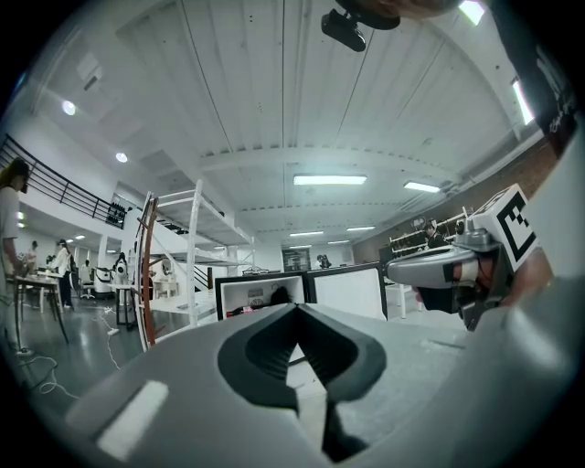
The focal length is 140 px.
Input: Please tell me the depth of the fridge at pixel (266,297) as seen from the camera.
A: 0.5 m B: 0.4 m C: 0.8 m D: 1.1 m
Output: C: 0.8 m
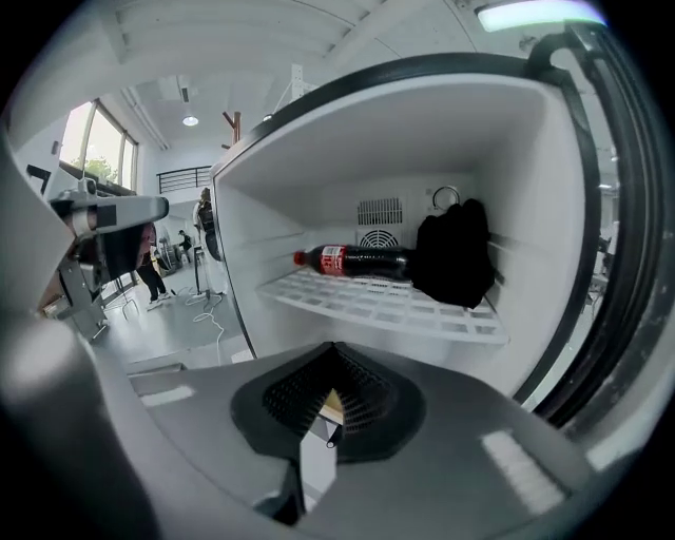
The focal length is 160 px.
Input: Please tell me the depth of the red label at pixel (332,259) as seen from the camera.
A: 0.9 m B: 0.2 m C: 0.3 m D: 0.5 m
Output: C: 0.3 m
